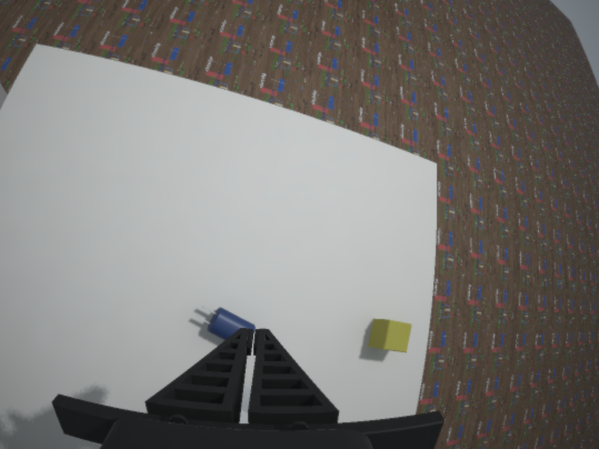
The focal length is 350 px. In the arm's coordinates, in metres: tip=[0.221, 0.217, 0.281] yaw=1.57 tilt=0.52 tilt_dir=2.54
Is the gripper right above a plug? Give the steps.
Plug: pixel (226, 323)
Spot straight below the gripper: (202, 309)
Offset right in the picture ≈ 0.023 m
Offset up in the picture ≈ -0.013 m
Picture right, in the arm's axes = (cos(yaw), sin(yaw)) = (cos(1.57), sin(1.57)) = (0.001, 1.000)
Picture up, in the arm's axes = (-sin(yaw), cos(yaw)) = (-1.000, 0.001)
Move = offset right × picture right + offset up × picture up = 0.023 × (0.001, 1.000) + (-0.013) × (-1.000, 0.001) = (0.013, 0.023) m
Goal = tip + move = (0.221, 0.217) + (0.013, 0.023) = (0.234, 0.240) m
Length of the move = √(0.013² + 0.023²) = 0.026 m
Lined up (within 0.02 m)? 0.026 ≥ 0.02, so no
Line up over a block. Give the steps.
Block: pixel (389, 335)
Spot straight below the gripper: (202, 309)
Offset right in the picture ≈ 0.222 m
Offset up in the picture ≈ -0.034 m
Picture right, in the arm's axes = (cos(yaw), sin(yaw)) = (cos(1.57), sin(1.57)) = (0.001, 1.000)
Picture up, in the arm's axes = (-sin(yaw), cos(yaw)) = (-1.000, 0.001)
Move = offset right × picture right + offset up × picture up = 0.222 × (0.001, 1.000) + (-0.034) × (-1.000, 0.001) = (0.034, 0.222) m
Goal = tip + move = (0.221, 0.217) + (0.034, 0.222) = (0.255, 0.439) m
Length of the move = √(0.034² + 0.222²) = 0.225 m
Lined up to begin with (within 0.02 m)? 0.225 ≥ 0.02, so no
